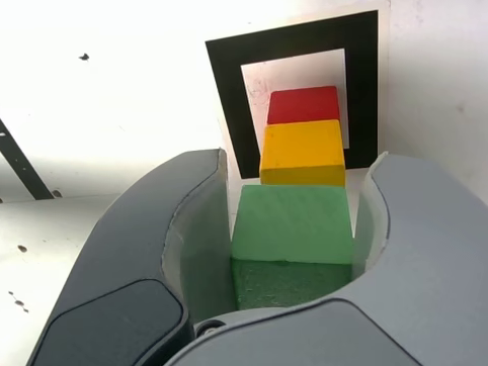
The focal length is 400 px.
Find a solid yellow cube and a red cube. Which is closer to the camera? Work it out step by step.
Solid yellow cube: at (302, 153), depth ≈ 19.6 cm
Red cube: at (306, 103), depth ≈ 23.2 cm
Compare the depths: 19.6 < 23.2
Closer to the camera: solid yellow cube
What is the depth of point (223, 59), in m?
0.241
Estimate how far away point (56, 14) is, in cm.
23.7
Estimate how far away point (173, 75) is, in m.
0.253
